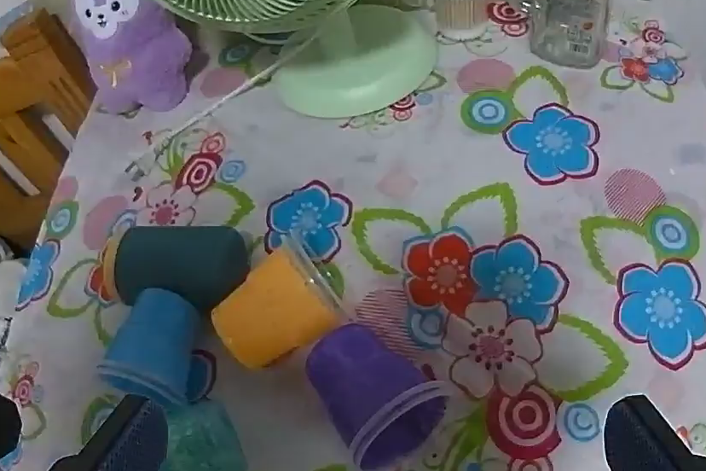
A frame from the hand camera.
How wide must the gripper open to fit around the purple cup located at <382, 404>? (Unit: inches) Something like 2.3 in.
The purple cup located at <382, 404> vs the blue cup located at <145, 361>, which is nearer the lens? It's the purple cup.
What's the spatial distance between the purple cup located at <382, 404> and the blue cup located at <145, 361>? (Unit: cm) About 16.7 cm, straight-line.
